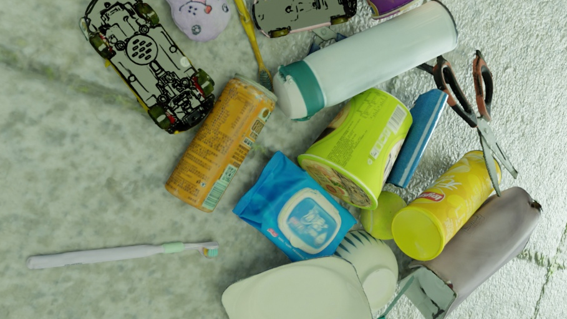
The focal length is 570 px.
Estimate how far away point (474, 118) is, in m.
0.798
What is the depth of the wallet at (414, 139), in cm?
75.2
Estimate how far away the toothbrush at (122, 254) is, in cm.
60.6
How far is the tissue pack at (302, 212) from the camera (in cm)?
69.6
